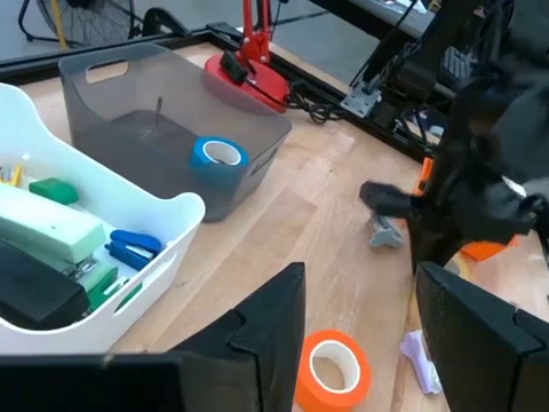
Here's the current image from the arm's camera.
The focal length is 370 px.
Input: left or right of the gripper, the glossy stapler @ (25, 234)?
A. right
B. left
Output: B
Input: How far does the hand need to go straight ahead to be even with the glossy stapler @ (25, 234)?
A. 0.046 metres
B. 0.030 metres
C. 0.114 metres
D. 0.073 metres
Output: C
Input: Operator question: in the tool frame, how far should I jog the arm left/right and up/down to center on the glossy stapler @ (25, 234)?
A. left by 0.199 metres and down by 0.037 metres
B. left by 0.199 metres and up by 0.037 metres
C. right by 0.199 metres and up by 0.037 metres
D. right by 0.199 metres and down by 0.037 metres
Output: A
